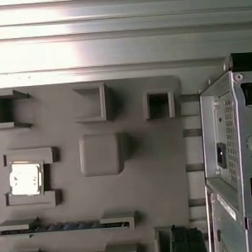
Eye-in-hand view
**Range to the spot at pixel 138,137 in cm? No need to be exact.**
37

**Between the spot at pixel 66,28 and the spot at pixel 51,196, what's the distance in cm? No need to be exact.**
19

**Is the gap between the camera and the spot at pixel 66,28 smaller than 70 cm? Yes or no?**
yes

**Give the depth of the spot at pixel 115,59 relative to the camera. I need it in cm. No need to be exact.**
38

